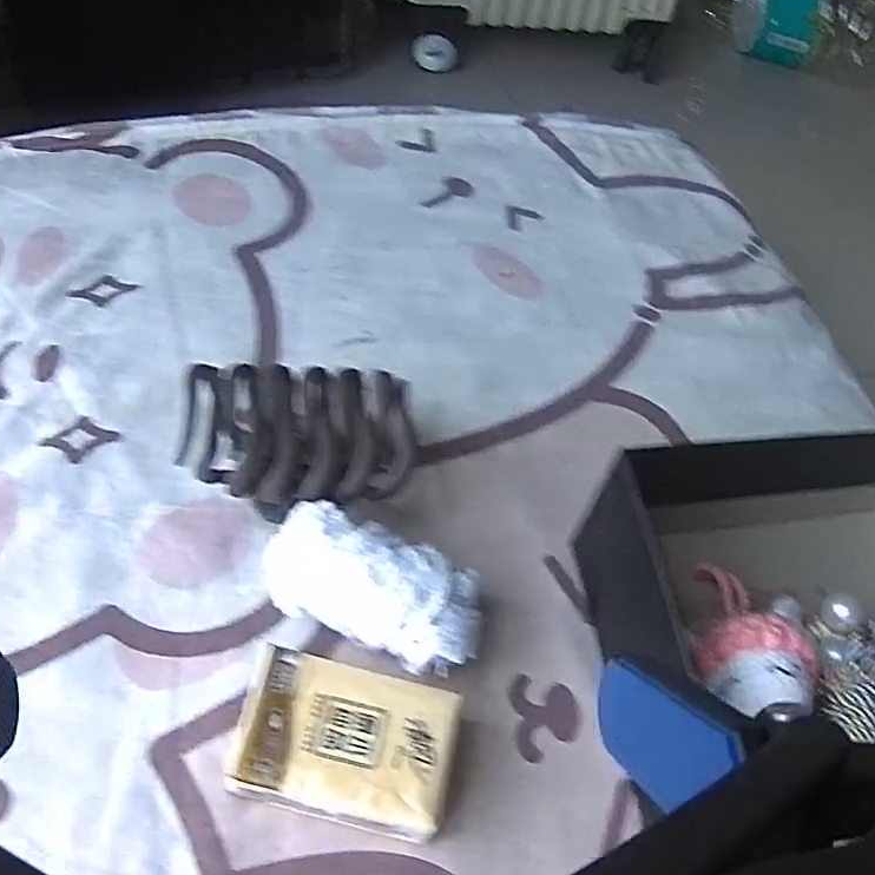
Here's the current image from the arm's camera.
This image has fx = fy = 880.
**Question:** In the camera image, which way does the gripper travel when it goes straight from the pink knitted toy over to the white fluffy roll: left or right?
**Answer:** Left

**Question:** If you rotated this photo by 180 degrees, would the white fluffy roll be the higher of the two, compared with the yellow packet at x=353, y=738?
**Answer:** No

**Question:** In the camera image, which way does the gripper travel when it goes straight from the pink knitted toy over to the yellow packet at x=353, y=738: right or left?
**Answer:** Left

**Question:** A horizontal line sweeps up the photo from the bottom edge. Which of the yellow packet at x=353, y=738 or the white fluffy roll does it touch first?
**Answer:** The yellow packet

